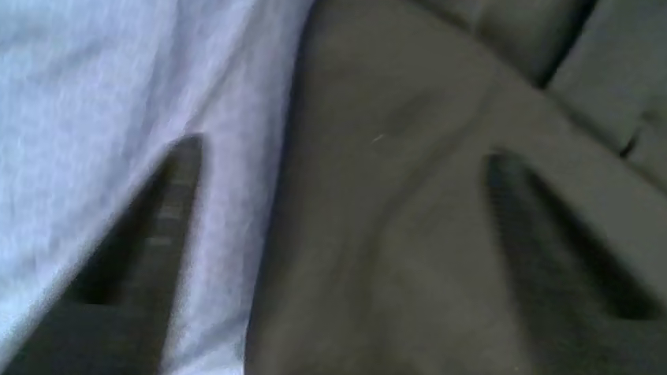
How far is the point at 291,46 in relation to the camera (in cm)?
20.5

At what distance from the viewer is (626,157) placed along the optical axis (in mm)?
260

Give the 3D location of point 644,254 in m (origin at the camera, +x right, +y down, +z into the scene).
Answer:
(0.174, 0.038, 0.298)

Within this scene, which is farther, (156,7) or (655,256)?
(655,256)

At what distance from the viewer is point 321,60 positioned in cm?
19.3

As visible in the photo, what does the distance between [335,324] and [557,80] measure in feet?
0.50

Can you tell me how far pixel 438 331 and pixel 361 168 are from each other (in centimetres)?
10.5

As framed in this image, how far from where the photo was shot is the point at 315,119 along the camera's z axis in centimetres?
20.2

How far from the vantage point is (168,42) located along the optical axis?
19.6 centimetres

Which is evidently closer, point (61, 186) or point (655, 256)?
point (61, 186)

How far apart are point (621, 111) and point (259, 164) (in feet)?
0.56

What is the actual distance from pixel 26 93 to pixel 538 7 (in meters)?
0.21

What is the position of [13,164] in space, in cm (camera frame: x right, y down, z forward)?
(-12.6, -0.9, 19.4)

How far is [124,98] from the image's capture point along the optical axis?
198 millimetres

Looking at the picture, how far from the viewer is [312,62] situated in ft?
0.63

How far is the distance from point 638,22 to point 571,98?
0.131 feet

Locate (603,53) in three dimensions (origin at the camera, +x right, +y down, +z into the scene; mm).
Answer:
(118, -59, 230)

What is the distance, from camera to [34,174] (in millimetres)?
198

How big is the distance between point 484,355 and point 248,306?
0.12m

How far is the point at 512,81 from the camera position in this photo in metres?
0.22
